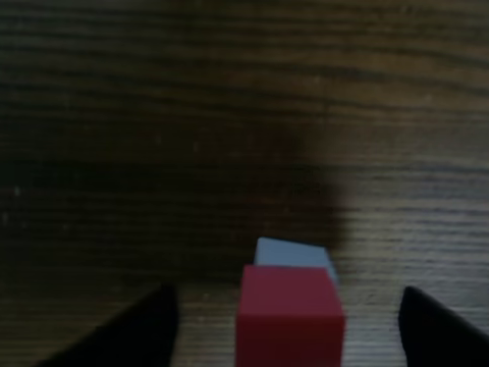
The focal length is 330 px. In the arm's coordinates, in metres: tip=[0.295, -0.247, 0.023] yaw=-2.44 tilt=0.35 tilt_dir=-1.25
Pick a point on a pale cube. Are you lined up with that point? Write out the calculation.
Pale cube: at (291, 253)
Spot straight below the gripper: (285, 306)
Error right in the picture ≈ 0.004 m
Error up in the picture ≈ 0.008 m
Picture right, in the arm's axes = (cos(yaw), sin(yaw)) = (cos(-2.44), sin(-2.44)) = (-0.764, -0.645)
Picture up, in the arm's axes = (-sin(yaw), cos(yaw)) = (0.645, -0.764)
Move = error right × picture right + error up × picture up = 0.004 × (-0.764, -0.645) + 0.008 × (0.645, -0.764) = (0.002, -0.009) m
Goal = tip + move = (0.295, -0.247) + (0.002, -0.009) = (0.297, -0.256) m
Distance to move = √(0.002² + (-0.009)²) = 0.009 m
Lined up (within 0.02 m)? 0.009 < 0.02, so yes
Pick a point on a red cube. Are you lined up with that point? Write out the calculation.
Red cube: at (290, 316)
Spot straight below the gripper: (285, 306)
Error right in the picture ≈ 0.000 m
Error up in the picture ≈ 0.011 m (as if seen from straight overhead; perspective puts the point's pixel below the landing spot)
Picture right, in the arm's axes = (cos(yaw), sin(yaw)) = (cos(-2.44), sin(-2.44)) = (-0.764, -0.645)
Picture up, in the arm's axes = (-sin(yaw), cos(yaw)) = (0.645, -0.764)
Move = error right × picture right + error up × picture up = 0.000 × (-0.764, -0.645) + 0.011 × (0.645, -0.764) = (0.007, -0.008) m
Goal = tip + move = (0.295, -0.247) + (0.007, -0.008) = (0.302, -0.255) m
Distance to move = √(0.007² + (-0.008)²) = 0.011 m
Lined up (within 0.02 m)? 0.011 < 0.02, so yes
